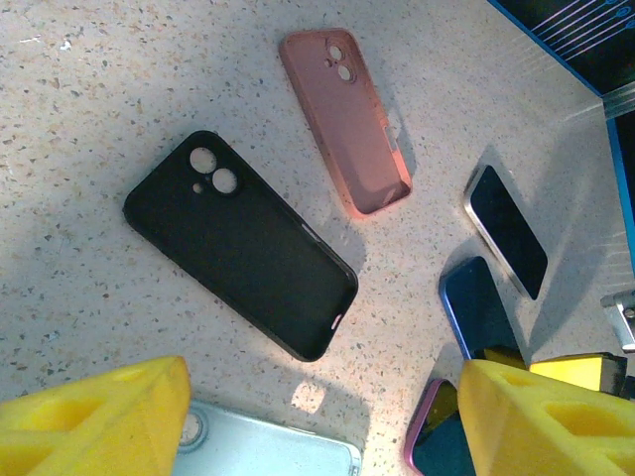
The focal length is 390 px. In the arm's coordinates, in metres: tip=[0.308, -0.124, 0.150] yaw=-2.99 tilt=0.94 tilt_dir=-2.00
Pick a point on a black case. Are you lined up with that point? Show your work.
Black case: pixel (243, 248)
Going straight down, the gripper lands at: (167, 359)
Gap right in the picture ≈ 0.038 m
Gap up in the picture ≈ 0.065 m
Picture right, in the arm's axes = (cos(yaw), sin(yaw)) = (cos(-2.99), sin(-2.99)) = (-0.989, -0.151)
Picture up, in the arm's axes = (-sin(yaw), cos(yaw)) = (0.151, -0.989)
Move = gap right · picture right + gap up · picture up = 0.038 · (-0.989, -0.151) + 0.065 · (0.151, -0.989) = (-0.028, -0.070) m
New position = tip + move = (0.308, -0.124) + (-0.028, -0.070) = (0.280, -0.194) m
Distance to move = √((-0.028)² + (-0.070)²) = 0.075 m
Lined up (within 0.02 m)? 0.075 ≥ 0.02, so no
